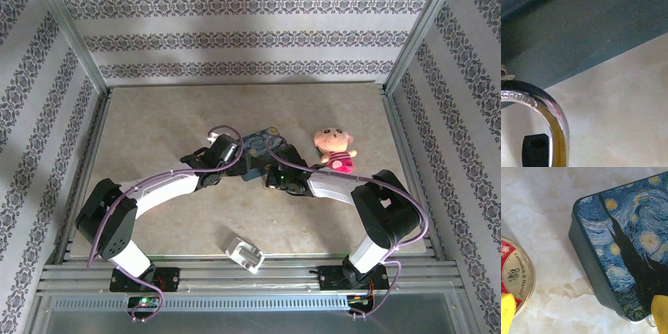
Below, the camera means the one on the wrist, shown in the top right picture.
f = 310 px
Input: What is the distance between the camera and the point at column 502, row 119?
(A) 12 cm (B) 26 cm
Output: A
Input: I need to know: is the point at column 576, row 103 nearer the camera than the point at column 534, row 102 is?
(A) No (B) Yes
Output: A
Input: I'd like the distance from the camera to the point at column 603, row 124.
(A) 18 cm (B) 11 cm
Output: B
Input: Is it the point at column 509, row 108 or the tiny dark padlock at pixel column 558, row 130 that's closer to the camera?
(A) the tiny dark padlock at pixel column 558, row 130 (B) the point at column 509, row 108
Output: A
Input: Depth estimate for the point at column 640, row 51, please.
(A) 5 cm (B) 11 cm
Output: B
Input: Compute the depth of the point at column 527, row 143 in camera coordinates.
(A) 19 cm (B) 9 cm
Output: B
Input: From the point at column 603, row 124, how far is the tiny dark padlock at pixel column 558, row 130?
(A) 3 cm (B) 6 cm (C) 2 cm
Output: A
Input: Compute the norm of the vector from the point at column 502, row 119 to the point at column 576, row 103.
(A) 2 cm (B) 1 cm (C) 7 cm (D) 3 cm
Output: D
